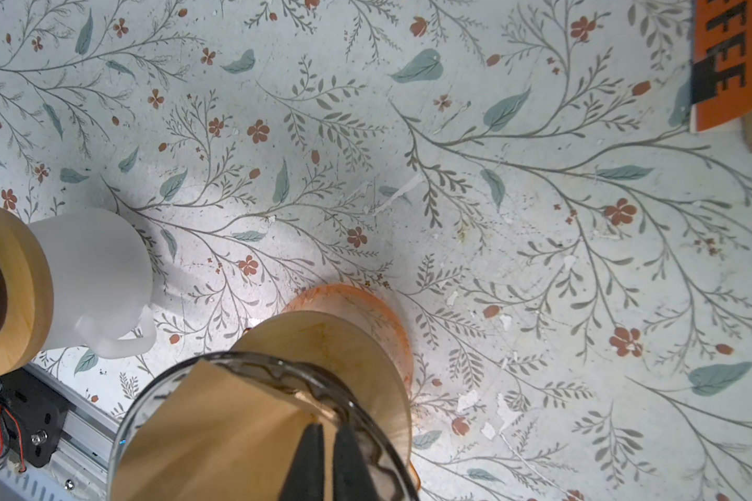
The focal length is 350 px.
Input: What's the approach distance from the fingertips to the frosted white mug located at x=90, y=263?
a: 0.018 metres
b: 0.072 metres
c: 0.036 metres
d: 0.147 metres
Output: d: 0.147 metres
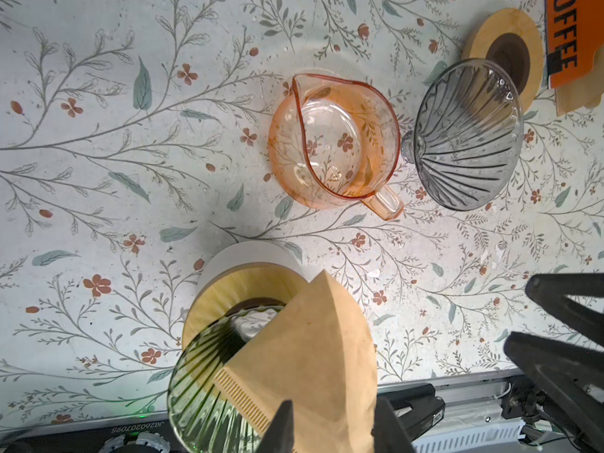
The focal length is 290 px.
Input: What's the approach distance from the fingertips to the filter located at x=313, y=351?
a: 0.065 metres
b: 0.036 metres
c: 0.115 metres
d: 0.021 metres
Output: b: 0.036 metres
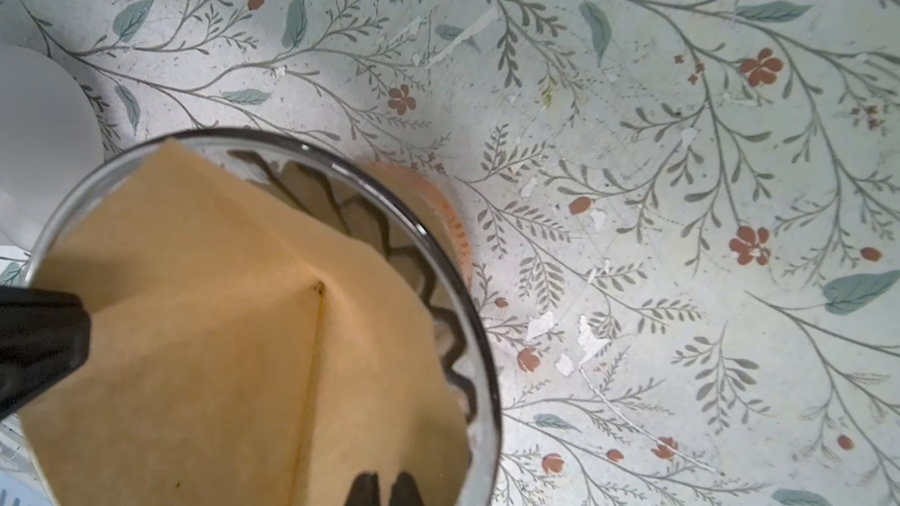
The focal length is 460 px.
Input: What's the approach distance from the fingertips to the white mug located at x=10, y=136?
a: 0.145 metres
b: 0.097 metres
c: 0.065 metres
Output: a: 0.145 metres
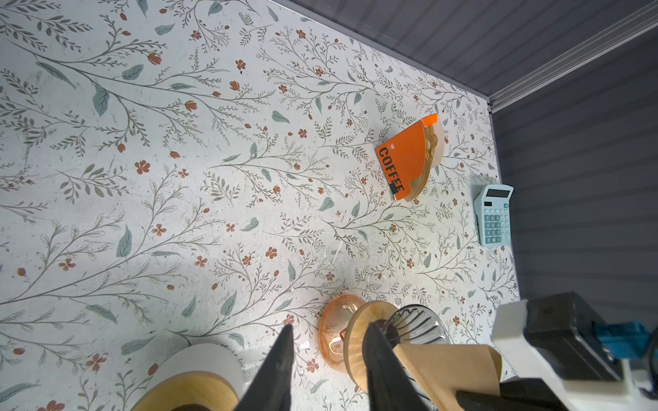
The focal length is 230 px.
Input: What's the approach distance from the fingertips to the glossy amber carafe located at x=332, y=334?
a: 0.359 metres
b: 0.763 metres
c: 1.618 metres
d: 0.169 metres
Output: d: 0.169 metres
